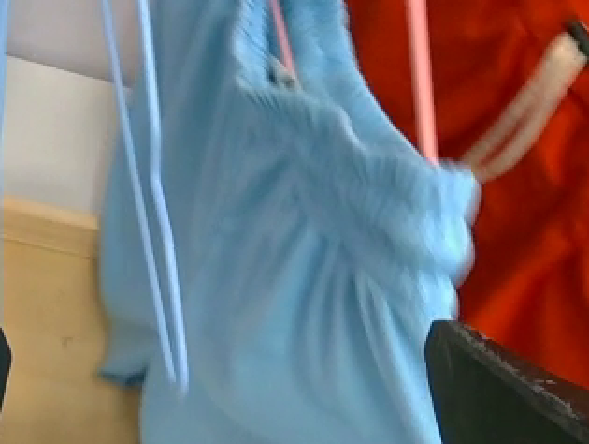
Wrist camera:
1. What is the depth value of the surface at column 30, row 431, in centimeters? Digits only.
53.5
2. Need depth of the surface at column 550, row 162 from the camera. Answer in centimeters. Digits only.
37.4
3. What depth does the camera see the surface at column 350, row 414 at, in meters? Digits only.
0.248
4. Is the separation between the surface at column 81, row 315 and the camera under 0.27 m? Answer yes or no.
No
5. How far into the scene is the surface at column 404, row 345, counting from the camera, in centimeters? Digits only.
23.1
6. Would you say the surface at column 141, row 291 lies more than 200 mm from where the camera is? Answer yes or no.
Yes
